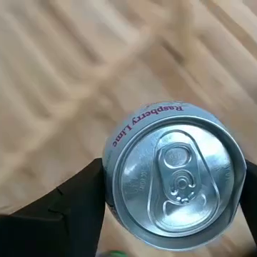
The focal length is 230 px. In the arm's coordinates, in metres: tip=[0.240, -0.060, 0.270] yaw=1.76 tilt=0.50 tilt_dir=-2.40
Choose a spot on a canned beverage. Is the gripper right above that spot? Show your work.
Canned beverage: pixel (171, 175)
Spot straight below the gripper: (177, 167)
Offset right in the picture ≈ 0.002 m
Offset up in the picture ≈ 0.000 m
Picture right, in the arm's axes = (cos(yaw), sin(yaw)) = (cos(1.76), sin(1.76)) = (-0.188, 0.982)
Picture up, in the arm's axes = (-sin(yaw), cos(yaw)) = (-0.982, -0.188)
Move = offset right * picture right + offset up * picture up = 0.002 * (-0.188, 0.982) + 0.000 * (-0.982, -0.188) = (0.000, 0.002) m
Goal = tip + move = (0.240, -0.060) + (0.000, 0.002) = (0.240, -0.058) m
Distance to move = sqrt(0.000^2 + 0.002^2) = 0.002 m
Lined up (within 0.02 m)? 0.002 < 0.02, so yes
